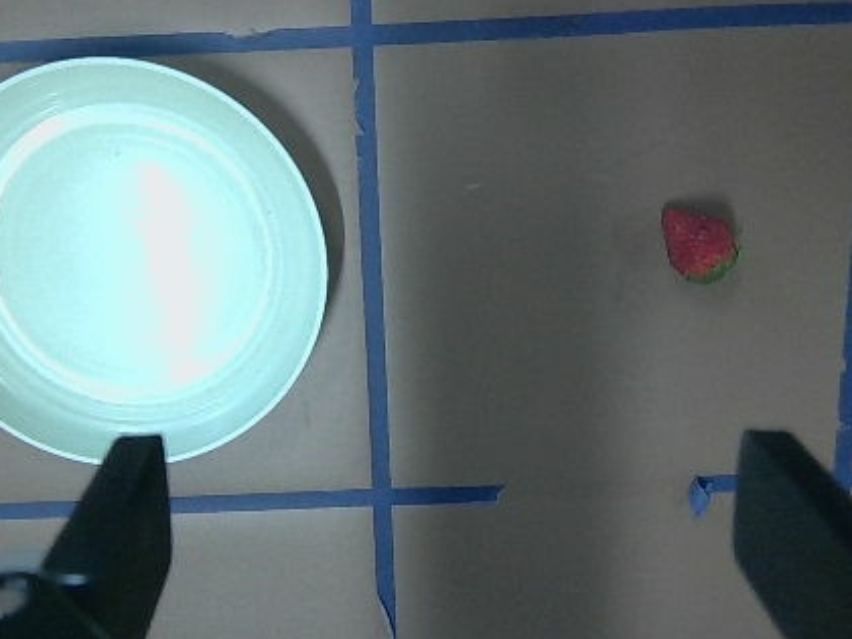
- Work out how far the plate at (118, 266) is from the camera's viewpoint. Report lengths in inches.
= 18.1
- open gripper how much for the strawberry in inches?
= 1.2
